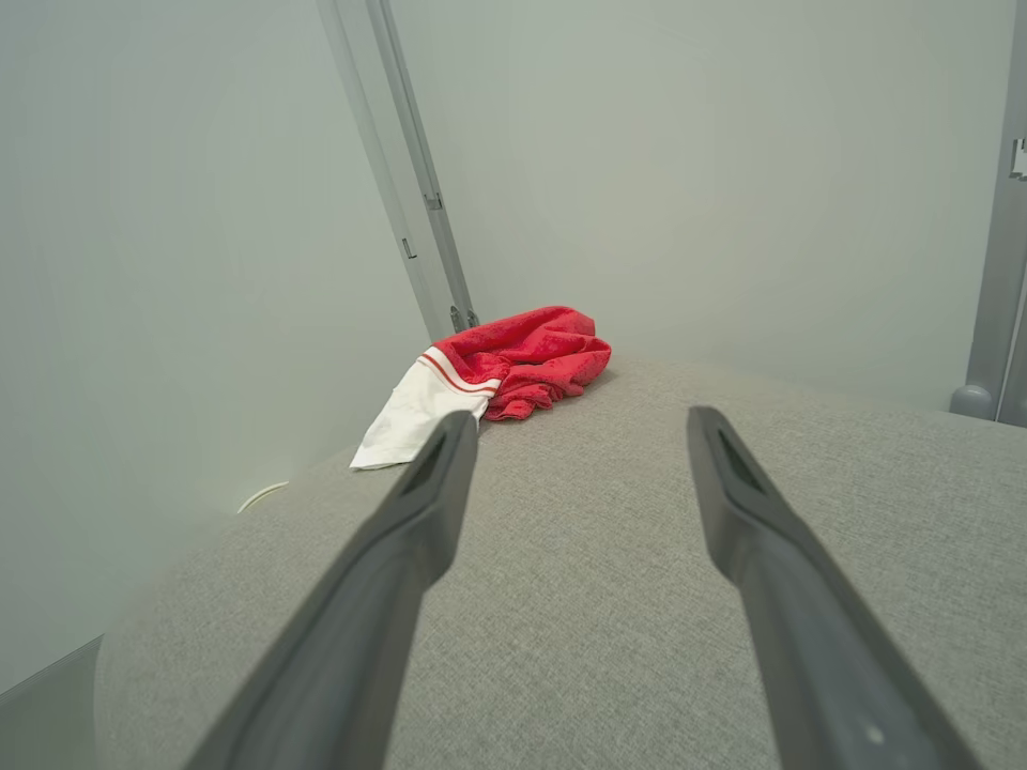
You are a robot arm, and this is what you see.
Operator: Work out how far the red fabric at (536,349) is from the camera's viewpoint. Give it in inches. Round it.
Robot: Close to 20 inches.
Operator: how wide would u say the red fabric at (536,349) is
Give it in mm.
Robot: Best guess: 122 millimeters.
